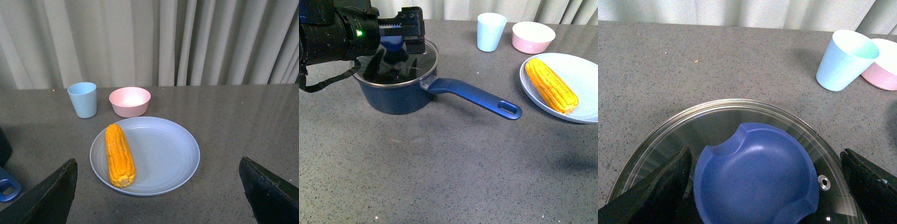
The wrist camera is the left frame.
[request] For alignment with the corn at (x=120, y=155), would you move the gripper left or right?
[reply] Left.
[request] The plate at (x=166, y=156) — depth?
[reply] 16.2 in.
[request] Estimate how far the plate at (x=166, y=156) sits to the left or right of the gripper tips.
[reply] Right by 1.7 in.
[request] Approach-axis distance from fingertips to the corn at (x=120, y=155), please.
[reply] 7.9 in.
